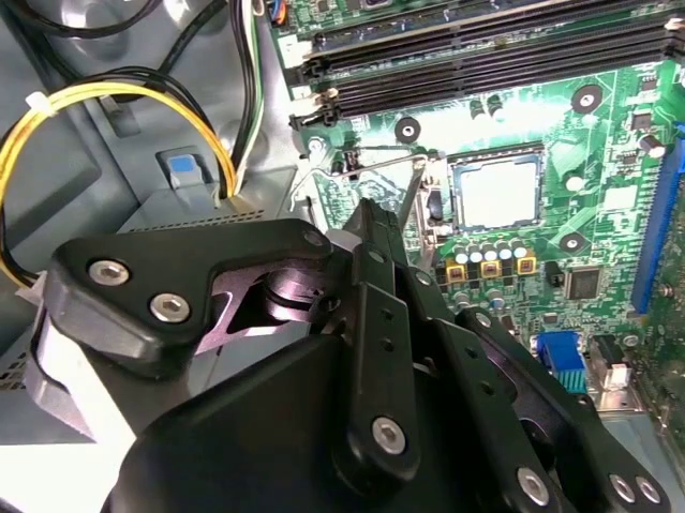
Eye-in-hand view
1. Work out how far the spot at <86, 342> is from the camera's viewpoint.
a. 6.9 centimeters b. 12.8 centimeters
a
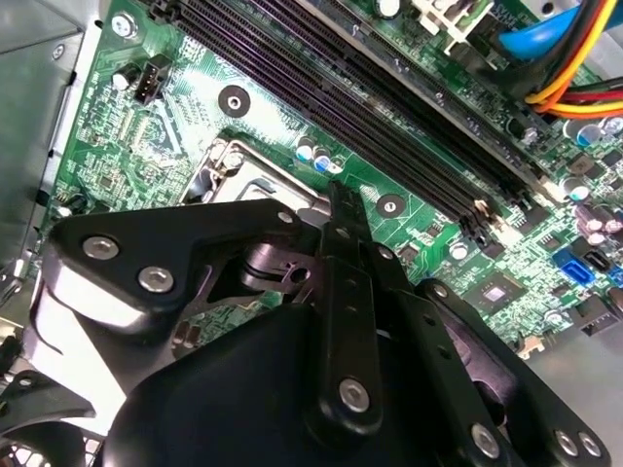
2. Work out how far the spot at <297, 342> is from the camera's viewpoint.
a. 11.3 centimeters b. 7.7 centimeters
b
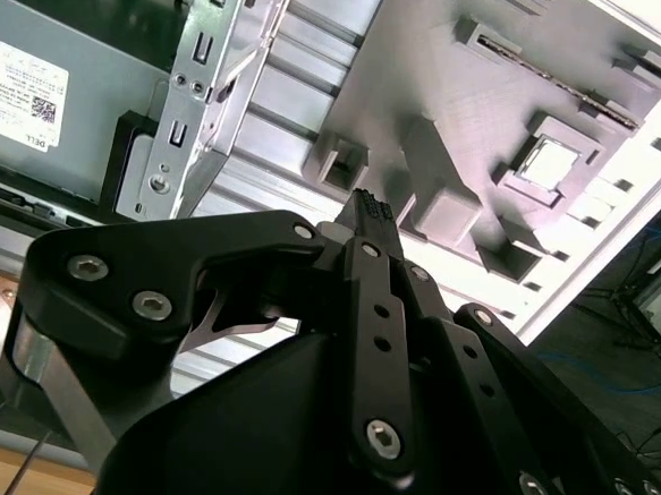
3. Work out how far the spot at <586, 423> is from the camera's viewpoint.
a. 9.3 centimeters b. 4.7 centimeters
a
